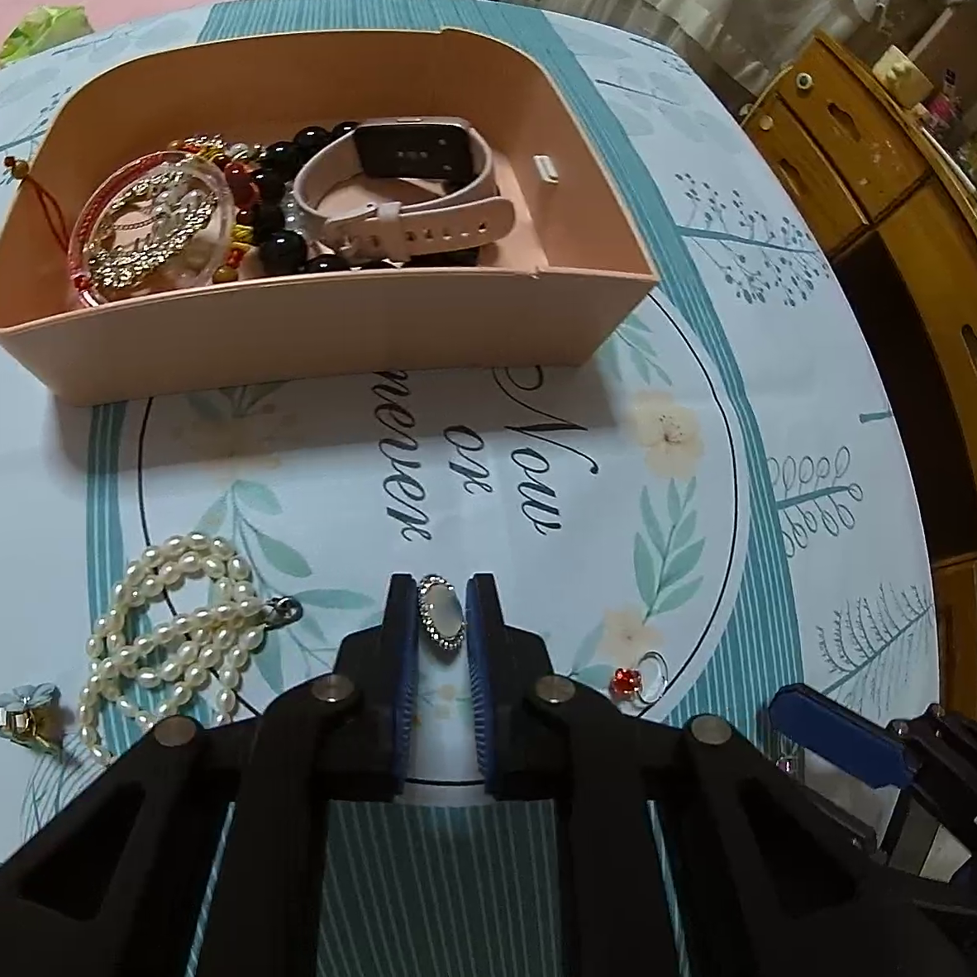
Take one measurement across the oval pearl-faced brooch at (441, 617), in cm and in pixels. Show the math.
Real span ~ 2.2 cm
Opposite edges: (433, 575), (449, 656)
Apparent span = sqrt((449 - 433)**2 + (656 - 575)**2) = 83 px
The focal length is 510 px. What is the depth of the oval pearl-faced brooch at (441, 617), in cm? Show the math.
Depth = focal length * real span / apparent span = 510 * 2.2 / 83 = 13.5 cm
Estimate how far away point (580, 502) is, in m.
0.15
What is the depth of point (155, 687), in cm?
10.9
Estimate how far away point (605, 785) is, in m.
0.06
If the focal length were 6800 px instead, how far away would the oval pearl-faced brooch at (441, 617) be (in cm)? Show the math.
Depth = focal length * real span / apparent span = 6800 * 2.2 / 83 = 180.2 cm
